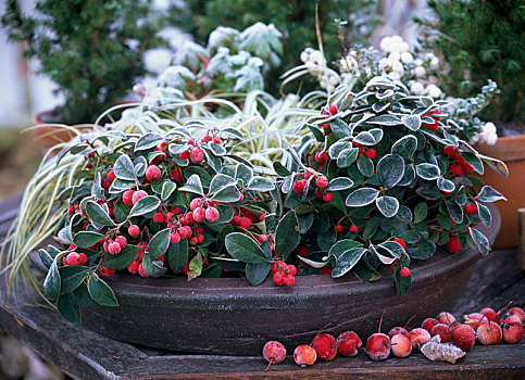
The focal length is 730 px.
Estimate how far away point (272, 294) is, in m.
0.55
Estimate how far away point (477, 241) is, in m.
0.59
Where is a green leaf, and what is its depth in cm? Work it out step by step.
Location: (287, 235)
Endpoints: (283, 255), (291, 211)
Size in the image = sqrt((291 - 283)^2 + (255 - 211)^2) = 45 px
Actual size: about 3.5 cm
Depth = focal length * actual size / size in the image = 730 * 3.5 / 45 = 56.8 cm
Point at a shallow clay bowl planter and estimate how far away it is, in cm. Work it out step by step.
Location: (275, 305)
Endpoints: (83, 321), (464, 286)
Size in the image = sqrt((464 - 83)^2 + (321 - 286)^2) = 383 px
Actual size: about 29.7 cm
Depth = focal length * actual size / size in the image = 730 * 29.7 / 383 = 56.6 cm
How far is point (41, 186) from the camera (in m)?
0.68
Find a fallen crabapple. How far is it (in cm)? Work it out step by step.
Location: (378, 344)
Endpoints: (377, 359), (382, 314)
Size in the image = sqrt((382 - 377)^2 + (359 - 314)^2) = 45 px
Actual size: about 3.5 cm
Depth = focal length * actual size / size in the image = 730 * 3.5 / 45 = 56.8 cm
